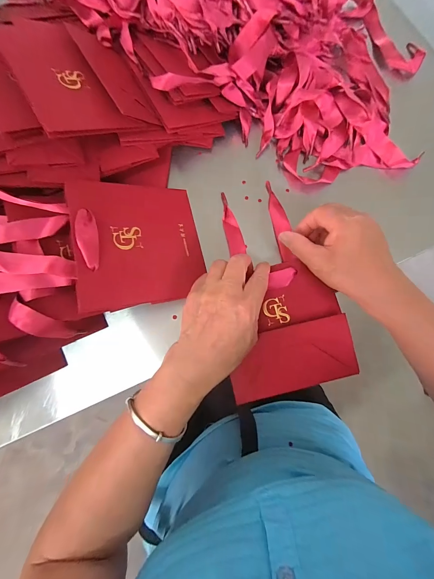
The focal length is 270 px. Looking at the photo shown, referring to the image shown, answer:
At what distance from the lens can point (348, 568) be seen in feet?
0.644

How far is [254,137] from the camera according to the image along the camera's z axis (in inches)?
14.59

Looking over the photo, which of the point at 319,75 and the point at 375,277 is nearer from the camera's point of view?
the point at 375,277

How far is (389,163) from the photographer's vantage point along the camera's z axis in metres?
0.329

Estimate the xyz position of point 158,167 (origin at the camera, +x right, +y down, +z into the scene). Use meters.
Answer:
(-0.076, -0.161, 0.339)

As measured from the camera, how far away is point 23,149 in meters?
0.265

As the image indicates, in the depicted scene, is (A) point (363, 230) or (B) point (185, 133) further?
(B) point (185, 133)

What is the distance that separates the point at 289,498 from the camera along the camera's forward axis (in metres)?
0.246

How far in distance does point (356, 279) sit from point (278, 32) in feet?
1.097

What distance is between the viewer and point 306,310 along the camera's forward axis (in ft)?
1.000

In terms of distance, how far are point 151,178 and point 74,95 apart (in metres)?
0.113

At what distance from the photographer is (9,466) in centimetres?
117.2

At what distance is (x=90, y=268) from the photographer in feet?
0.804

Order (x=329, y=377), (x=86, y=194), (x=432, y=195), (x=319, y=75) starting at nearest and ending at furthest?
(x=86, y=194), (x=329, y=377), (x=319, y=75), (x=432, y=195)

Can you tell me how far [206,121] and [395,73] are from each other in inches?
11.75

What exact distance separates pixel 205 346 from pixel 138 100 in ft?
0.967

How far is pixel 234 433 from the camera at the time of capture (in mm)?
392

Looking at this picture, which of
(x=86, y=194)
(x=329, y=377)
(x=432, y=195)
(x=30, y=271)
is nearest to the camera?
(x=30, y=271)

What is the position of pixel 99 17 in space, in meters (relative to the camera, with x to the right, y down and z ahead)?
(-0.154, -0.357, 0.322)

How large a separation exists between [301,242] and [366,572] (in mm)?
255

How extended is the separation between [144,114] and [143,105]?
0.57 inches

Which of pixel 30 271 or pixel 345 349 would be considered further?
pixel 345 349

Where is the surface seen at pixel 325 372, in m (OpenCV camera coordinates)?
(0.120, 0.090, 0.301)
